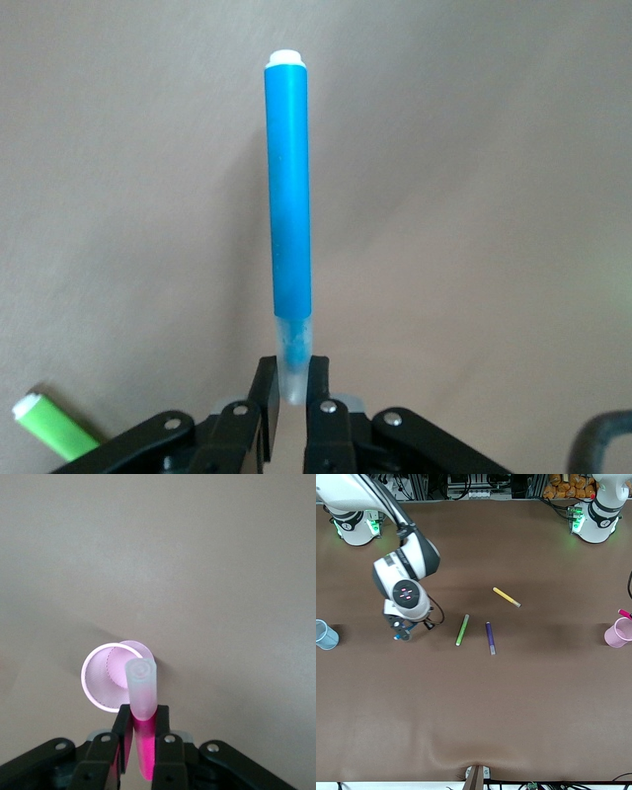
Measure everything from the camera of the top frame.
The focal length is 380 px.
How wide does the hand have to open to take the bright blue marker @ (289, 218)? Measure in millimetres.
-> 14 mm
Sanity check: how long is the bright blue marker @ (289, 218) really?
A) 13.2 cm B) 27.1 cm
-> A) 13.2 cm
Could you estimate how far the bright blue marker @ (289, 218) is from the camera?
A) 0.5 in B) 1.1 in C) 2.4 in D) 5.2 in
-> D) 5.2 in
